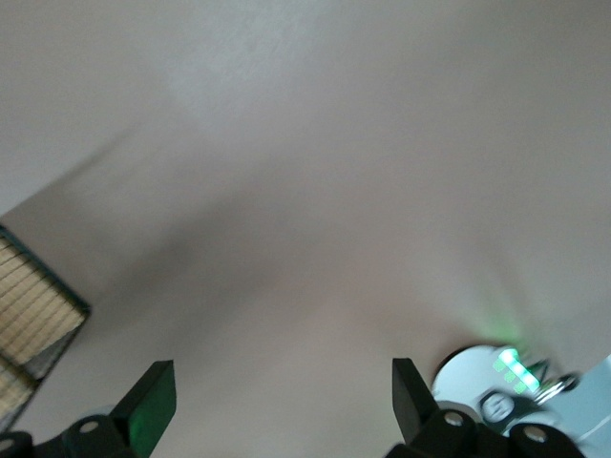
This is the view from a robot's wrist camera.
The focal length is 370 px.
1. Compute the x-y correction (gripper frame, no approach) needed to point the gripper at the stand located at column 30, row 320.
Left: 30.9 cm; down: 7.4 cm
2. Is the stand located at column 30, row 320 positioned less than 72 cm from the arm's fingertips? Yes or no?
Yes
